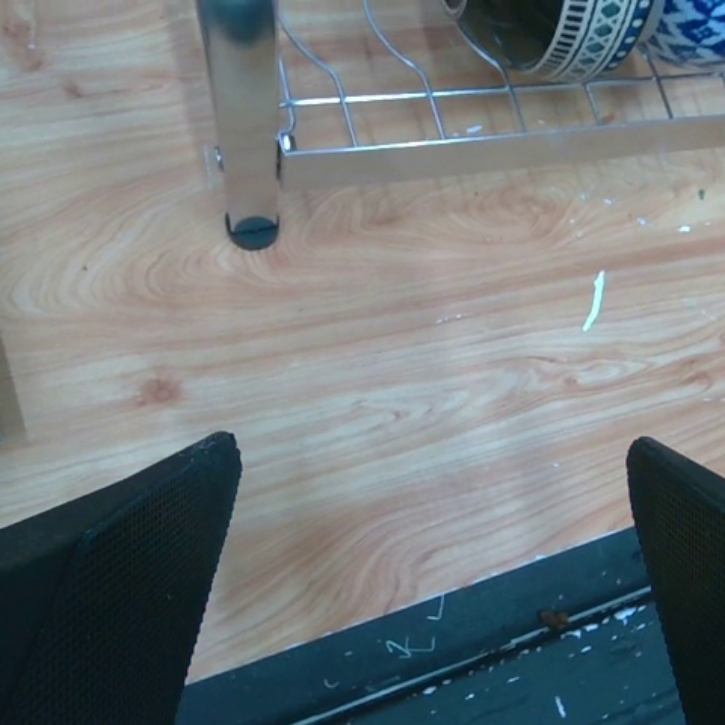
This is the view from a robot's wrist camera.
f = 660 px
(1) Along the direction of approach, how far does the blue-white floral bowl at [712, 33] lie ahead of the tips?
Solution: Around 197 millimeters to go.
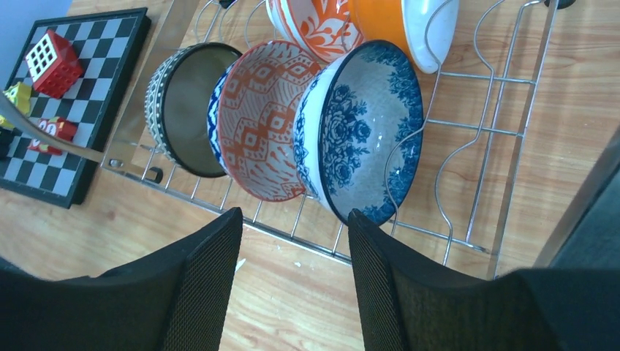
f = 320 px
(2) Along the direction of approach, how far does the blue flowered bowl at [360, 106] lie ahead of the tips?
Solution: Around 115 millimeters to go.
